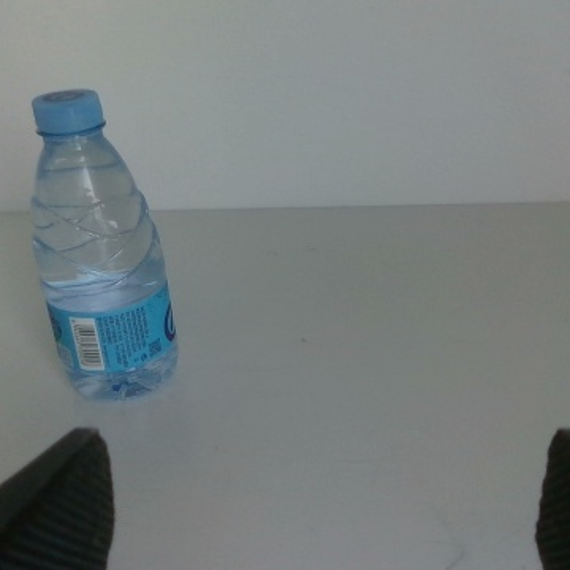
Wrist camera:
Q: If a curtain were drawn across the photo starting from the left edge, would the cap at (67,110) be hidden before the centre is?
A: Yes.
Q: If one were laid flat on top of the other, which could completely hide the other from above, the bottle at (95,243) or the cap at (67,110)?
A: The bottle.
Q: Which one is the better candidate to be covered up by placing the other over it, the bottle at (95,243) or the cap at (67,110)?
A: The cap.
